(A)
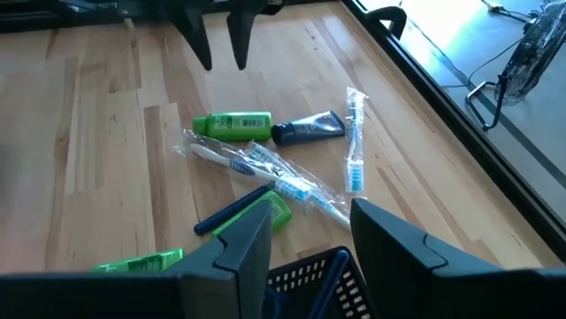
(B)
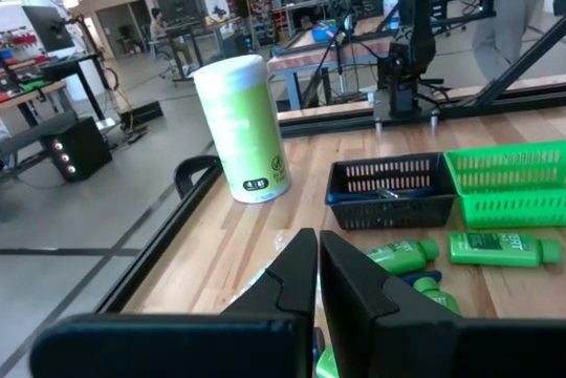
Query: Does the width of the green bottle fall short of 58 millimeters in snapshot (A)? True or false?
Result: True.
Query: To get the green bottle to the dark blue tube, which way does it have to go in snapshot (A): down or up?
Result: down
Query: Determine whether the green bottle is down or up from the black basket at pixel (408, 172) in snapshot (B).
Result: down
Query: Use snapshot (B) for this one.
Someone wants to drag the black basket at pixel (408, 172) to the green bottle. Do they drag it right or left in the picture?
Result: right
